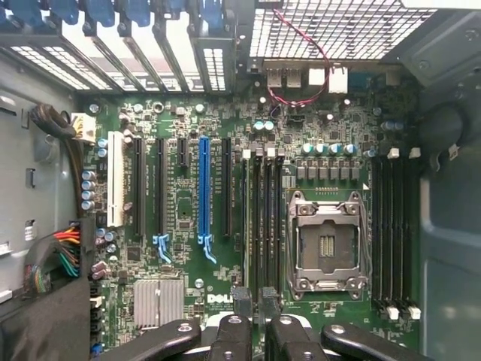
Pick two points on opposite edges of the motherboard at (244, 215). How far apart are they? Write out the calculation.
True size ≈ 30.7 cm
Opposite edges: (96, 218), (415, 212)
Size in pixels = √((415 − 96)² + (218 − 212)²) = 319 px
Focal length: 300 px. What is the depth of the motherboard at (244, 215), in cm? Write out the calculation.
Distance from the camera = focal length × true size ÷ size in pixels = 300 × 30.7 ÷ 319 = 28.9 cm
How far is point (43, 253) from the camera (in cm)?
21.5
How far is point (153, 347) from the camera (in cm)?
7.6
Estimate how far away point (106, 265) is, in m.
0.281
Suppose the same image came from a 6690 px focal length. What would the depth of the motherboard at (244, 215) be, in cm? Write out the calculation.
Distance from the camera = focal length × true size ÷ size in pixels = 6690 × 30.7 ÷ 319 = 643.8 cm
